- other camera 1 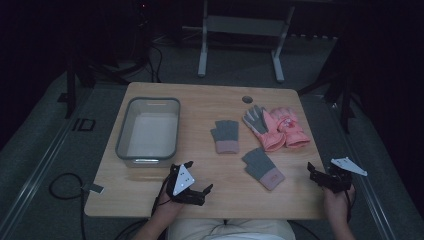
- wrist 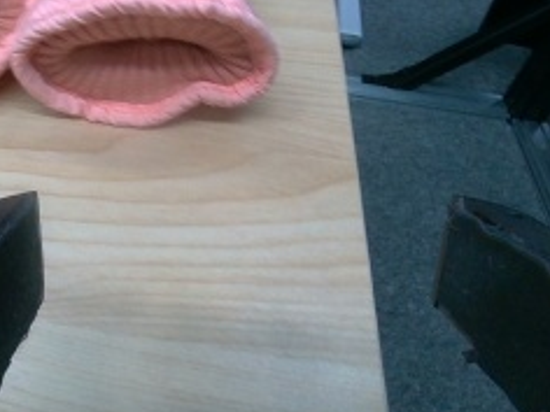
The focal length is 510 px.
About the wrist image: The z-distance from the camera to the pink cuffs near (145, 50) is nineteen centimetres.
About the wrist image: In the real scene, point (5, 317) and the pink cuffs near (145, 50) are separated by fourteen centimetres, point to point.
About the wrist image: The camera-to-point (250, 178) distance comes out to nineteen centimetres.
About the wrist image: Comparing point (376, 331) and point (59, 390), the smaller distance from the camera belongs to point (59, 390).
